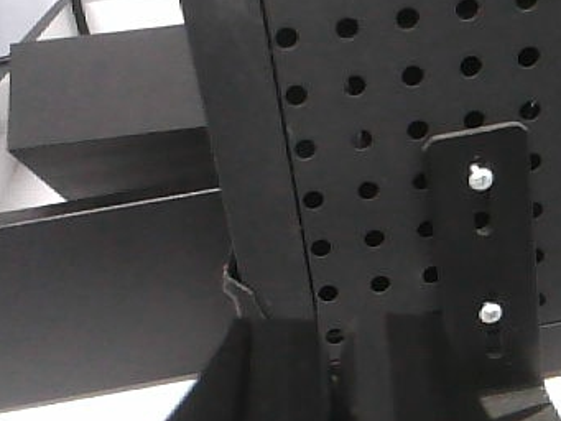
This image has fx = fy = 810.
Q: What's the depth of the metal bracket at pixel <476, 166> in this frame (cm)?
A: 22.9 centimeters
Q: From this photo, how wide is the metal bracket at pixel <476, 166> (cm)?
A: 2.9 centimeters
